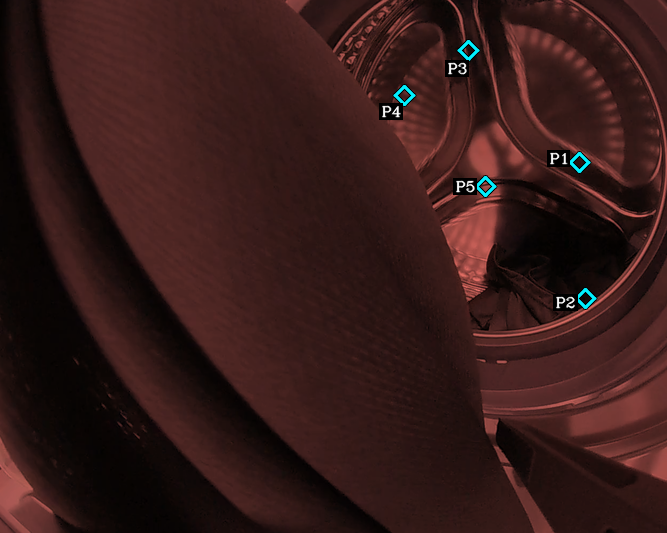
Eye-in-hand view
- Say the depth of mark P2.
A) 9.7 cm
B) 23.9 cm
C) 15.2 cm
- B) 23.9 cm
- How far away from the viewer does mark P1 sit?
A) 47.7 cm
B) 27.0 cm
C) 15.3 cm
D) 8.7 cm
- B) 27.0 cm
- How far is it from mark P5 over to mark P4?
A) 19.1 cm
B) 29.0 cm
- A) 19.1 cm
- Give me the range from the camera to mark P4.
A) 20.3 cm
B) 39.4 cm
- B) 39.4 cm
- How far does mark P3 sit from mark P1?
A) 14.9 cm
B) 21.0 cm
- B) 21.0 cm
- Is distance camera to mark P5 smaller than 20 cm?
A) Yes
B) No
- B) No
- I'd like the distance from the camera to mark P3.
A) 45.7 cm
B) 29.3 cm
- B) 29.3 cm
